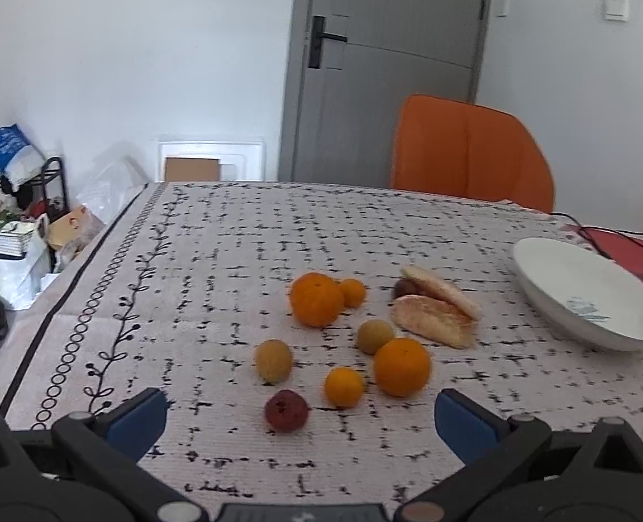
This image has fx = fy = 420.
- Quick one: the bench @ (249,233) or point (268,191), which is farther out from the camera? Tell me briefly.
- Seen from the camera, of point (268,191) and the bench @ (249,233) the further one is point (268,191).
- Next: point (411,85) or point (319,376), which is closer to the camera? Tell me briefly.
- In the depth comparison of point (411,85) and point (319,376), the closer one is point (319,376).
- Give me the depth of point (105,250). Measure in inches. Tell me briefly.
- Along the camera's viewing axis, point (105,250) is 15.1 inches out.
- Looking at this photo, is point (410,342) farther from the camera than point (517,426)? Answer yes or no.
- yes
- dist the bench @ (249,233) to point (410,342) (inches)? Tell me briefly.
- The distance from the bench @ (249,233) to point (410,342) is 9.8 inches.
